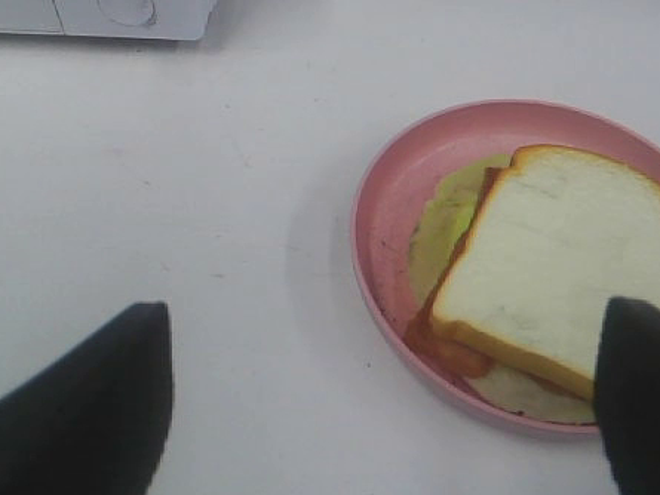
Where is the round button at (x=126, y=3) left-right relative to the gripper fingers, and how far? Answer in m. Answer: 0.160 left
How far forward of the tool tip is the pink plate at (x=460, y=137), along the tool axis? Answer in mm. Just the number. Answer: 333
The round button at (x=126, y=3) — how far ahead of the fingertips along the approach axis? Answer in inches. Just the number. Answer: 15.4
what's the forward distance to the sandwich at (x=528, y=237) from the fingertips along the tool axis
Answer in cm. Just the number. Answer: 23.3
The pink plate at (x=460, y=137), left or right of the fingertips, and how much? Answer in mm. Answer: 54 right
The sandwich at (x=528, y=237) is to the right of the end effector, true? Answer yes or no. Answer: Yes
